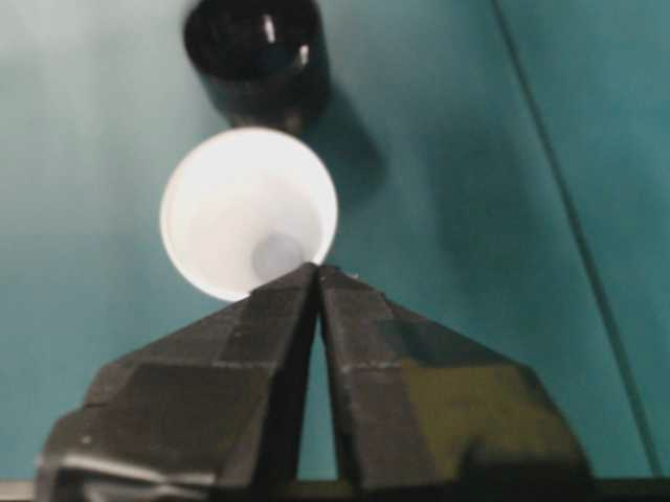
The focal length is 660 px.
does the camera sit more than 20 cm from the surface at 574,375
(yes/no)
Yes
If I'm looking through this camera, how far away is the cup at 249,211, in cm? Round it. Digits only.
35
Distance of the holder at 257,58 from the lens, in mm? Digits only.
372
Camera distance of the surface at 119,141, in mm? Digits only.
392
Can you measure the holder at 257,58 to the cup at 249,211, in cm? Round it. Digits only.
9
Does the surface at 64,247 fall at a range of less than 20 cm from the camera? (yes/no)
No
